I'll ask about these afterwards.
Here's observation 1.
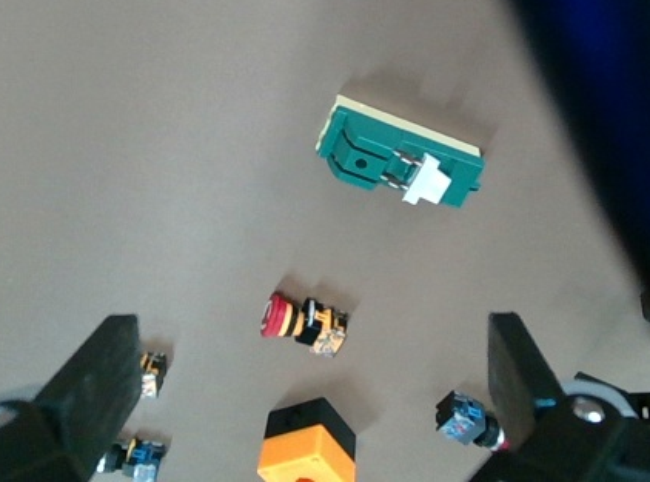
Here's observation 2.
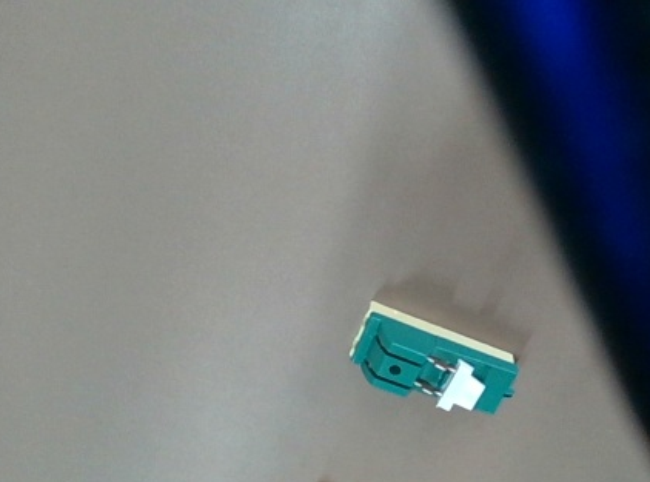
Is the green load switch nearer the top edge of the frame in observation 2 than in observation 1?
no
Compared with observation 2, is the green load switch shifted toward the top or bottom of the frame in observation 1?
top
